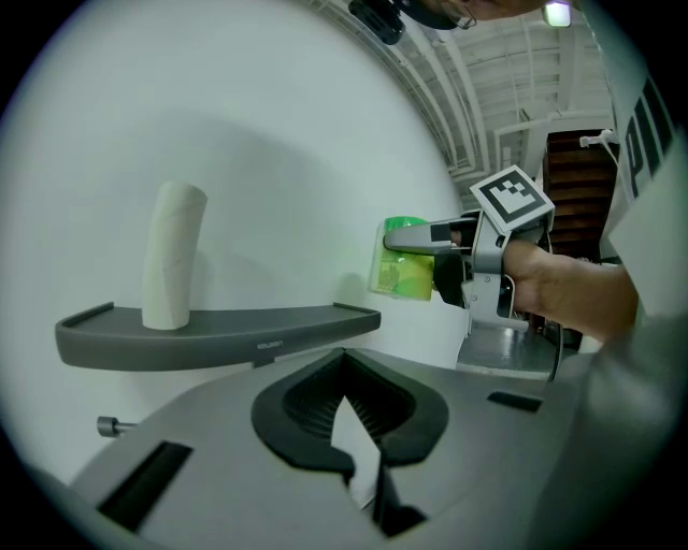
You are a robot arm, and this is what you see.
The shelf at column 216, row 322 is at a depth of 10cm.
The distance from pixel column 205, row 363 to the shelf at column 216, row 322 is 4cm.
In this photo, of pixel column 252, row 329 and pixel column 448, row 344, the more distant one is pixel column 448, row 344.
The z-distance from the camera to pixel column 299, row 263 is 23cm.
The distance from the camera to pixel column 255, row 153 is 17cm.
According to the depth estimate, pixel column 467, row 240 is 14cm from the camera.
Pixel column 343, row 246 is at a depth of 29cm.
